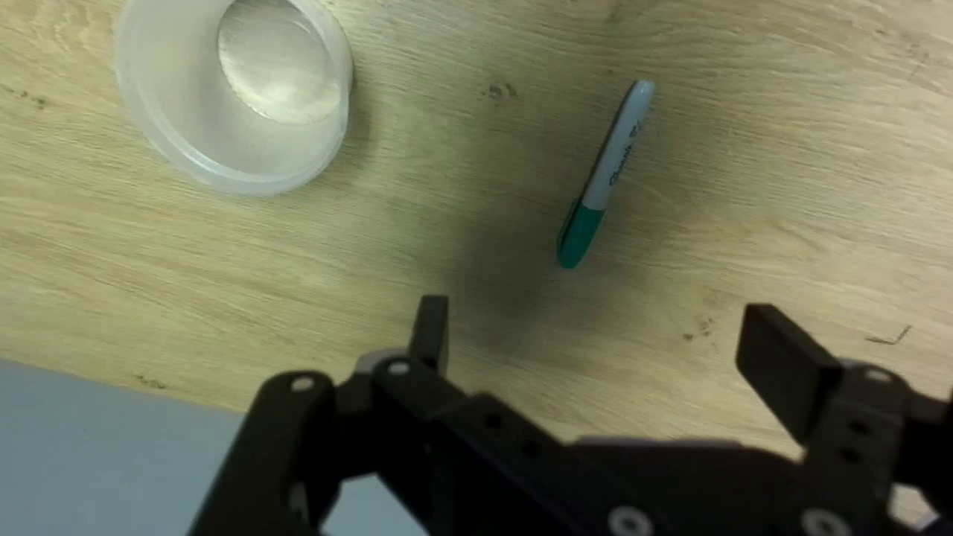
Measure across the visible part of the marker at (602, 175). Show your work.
True size ~ 13.9 cm
Endpoints: (562, 267), (646, 80)
Size in the image = sqrt((646 - 562)**2 + (267 - 80)**2) = 205 px
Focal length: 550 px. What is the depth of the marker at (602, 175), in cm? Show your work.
Depth = focal length * true size / size in the image = 550 * 13.9 / 205 = 37.3 cm
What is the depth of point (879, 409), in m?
0.104
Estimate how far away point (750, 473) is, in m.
0.091
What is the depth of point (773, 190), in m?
0.384
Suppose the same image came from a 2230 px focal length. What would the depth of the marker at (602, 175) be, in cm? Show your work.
Depth = focal length * true size / size in the image = 2230 * 13.9 / 205 = 151.2 cm
